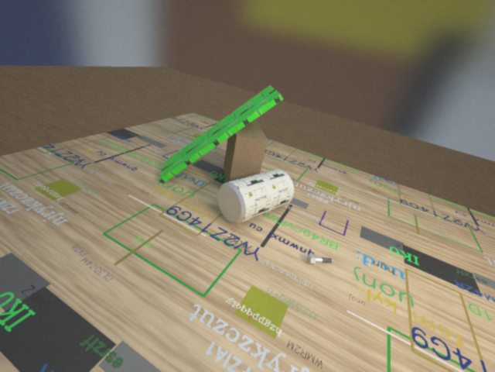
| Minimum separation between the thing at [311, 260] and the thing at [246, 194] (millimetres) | 94 millimeters |
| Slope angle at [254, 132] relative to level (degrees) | 0 degrees |
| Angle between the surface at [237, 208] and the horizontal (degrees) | 89 degrees |
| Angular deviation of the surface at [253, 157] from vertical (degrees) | 0 degrees |
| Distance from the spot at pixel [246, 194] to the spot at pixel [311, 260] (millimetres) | 129 millimeters |
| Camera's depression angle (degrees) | 30 degrees |
